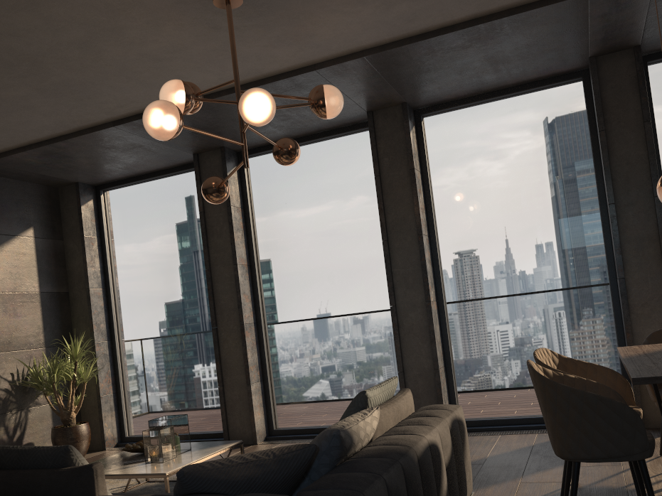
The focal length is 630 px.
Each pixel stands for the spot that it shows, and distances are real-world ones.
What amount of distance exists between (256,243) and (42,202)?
8.22 feet

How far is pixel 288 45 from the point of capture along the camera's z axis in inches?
176

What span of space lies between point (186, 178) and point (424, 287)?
3.00m

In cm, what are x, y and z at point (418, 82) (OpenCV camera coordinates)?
(72, -136, 529)

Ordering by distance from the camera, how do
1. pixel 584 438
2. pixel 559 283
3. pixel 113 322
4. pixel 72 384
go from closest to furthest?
pixel 584 438 < pixel 559 283 < pixel 72 384 < pixel 113 322

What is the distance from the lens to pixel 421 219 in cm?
563

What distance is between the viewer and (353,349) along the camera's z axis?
6099 mm

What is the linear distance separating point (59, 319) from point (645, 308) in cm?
588

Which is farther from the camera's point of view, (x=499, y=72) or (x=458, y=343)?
(x=458, y=343)

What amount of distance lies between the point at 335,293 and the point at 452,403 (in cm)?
156

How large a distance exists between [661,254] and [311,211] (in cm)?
318

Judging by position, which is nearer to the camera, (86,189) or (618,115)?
(618,115)

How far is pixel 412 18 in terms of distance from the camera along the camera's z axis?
14.0 feet

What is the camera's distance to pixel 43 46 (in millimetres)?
4076

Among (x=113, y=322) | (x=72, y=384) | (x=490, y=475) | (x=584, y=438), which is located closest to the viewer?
(x=584, y=438)

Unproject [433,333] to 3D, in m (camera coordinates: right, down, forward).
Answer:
(0.91, 0.76, 5.50)

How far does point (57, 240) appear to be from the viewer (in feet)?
23.5

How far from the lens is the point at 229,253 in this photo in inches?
251

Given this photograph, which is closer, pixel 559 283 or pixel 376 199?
pixel 559 283

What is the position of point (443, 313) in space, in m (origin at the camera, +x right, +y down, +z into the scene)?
(1.03, 0.60, 5.74)

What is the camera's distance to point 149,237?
710cm

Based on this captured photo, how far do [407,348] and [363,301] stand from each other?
0.72 m

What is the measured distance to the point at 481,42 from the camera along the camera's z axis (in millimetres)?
4647
